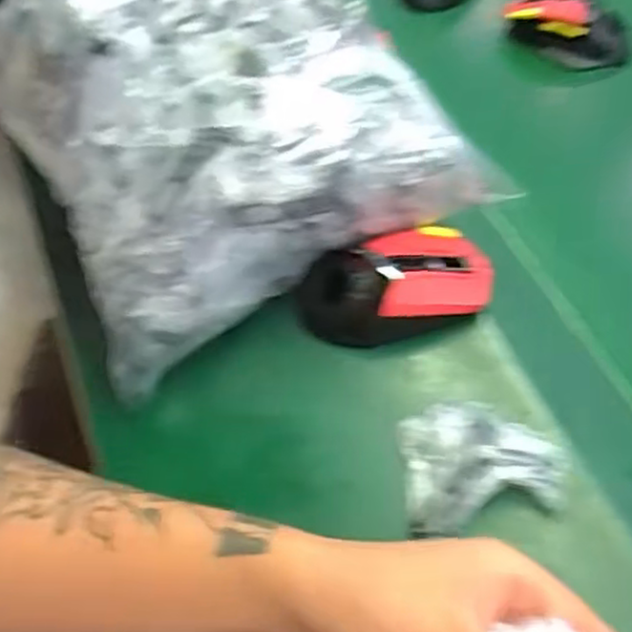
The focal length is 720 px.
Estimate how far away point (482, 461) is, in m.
0.39
